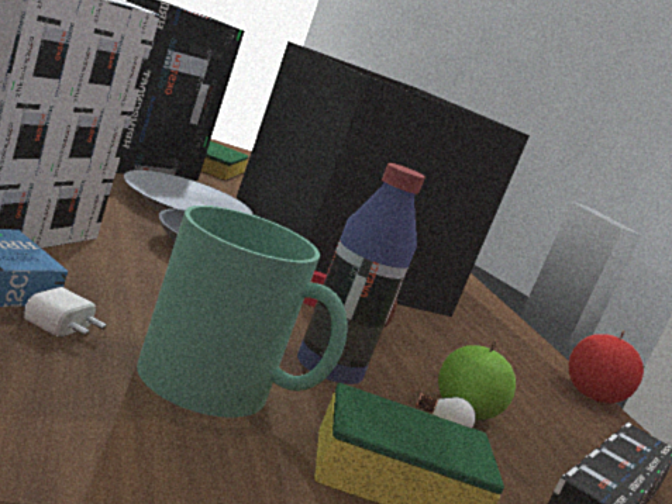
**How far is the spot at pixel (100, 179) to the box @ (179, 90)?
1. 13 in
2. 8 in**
1

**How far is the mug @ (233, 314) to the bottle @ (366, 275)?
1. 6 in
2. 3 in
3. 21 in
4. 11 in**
1

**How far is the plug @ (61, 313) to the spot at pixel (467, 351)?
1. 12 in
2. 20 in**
1

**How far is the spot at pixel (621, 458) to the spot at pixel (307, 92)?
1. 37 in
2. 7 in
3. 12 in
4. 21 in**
4

